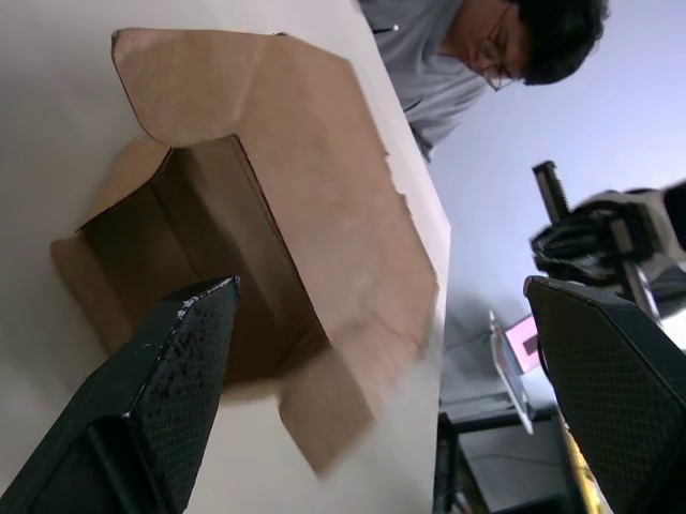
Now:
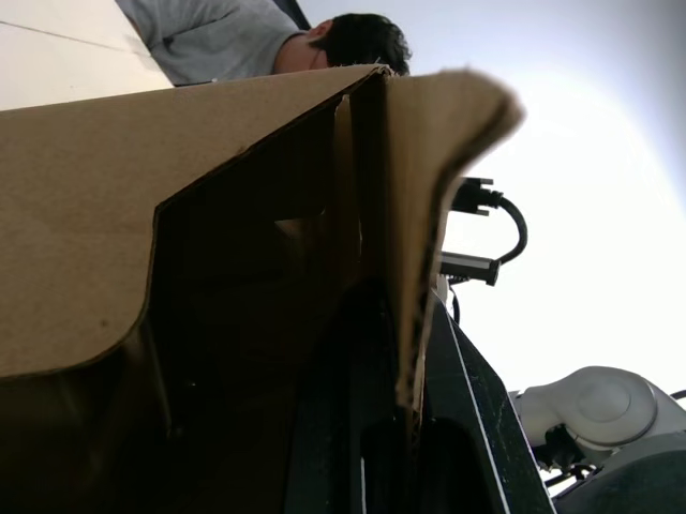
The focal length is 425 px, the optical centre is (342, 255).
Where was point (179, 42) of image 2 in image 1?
out of view
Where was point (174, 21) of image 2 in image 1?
out of view
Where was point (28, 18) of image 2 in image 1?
out of view
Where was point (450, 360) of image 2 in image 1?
on the gripper
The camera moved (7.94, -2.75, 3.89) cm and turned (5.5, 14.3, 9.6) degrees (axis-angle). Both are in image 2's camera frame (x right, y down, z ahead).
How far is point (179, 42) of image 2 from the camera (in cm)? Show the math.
Match in image 1: out of view, so can't triangulate
Depth by eye ≈ 90.3 cm
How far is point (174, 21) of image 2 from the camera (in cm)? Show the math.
Match in image 1: out of view, so can't triangulate
Depth by eye ≈ 86.4 cm
